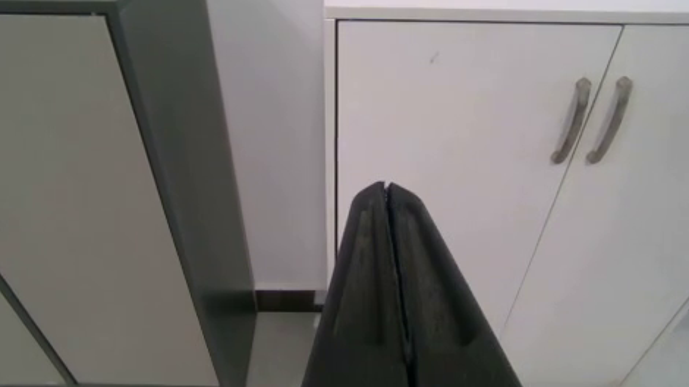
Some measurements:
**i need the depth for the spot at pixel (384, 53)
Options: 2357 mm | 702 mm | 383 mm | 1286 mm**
383 mm

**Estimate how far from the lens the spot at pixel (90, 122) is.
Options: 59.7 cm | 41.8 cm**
41.8 cm

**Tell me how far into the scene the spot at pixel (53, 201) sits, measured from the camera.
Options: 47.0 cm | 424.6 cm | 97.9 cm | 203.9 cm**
47.0 cm

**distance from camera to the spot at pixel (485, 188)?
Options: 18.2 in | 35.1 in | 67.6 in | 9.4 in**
18.2 in

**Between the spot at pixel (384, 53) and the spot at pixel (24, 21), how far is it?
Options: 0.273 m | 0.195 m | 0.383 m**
0.273 m

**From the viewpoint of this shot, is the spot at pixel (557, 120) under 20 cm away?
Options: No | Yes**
No

